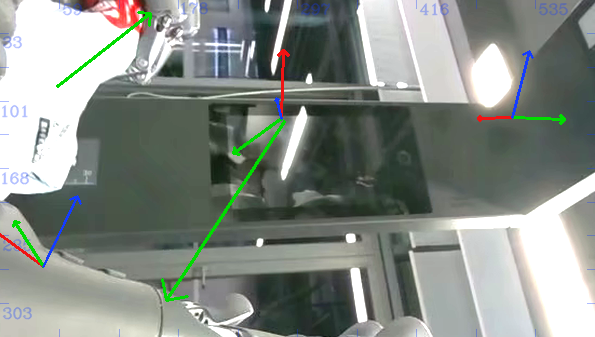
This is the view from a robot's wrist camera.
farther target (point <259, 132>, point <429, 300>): point <429, 300>
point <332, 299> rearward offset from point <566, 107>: 2.80 metres
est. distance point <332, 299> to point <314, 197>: 2.90 metres
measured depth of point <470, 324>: 2.91 metres
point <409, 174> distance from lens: 0.54 metres
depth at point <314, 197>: 0.51 metres
